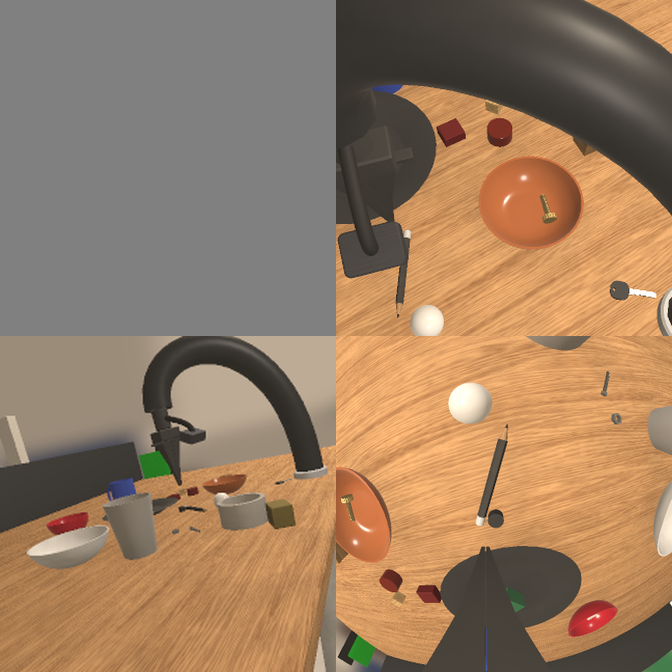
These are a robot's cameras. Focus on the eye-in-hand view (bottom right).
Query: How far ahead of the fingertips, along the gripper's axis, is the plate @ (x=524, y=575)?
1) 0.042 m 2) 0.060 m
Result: 2
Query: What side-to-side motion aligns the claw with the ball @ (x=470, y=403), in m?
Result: 0.012 m left
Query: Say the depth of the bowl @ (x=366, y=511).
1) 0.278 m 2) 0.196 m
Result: 2
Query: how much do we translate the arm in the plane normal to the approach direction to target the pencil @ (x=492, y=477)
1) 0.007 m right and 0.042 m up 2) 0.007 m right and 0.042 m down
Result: 1
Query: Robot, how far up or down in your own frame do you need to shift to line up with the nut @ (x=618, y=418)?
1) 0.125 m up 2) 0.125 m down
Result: 1
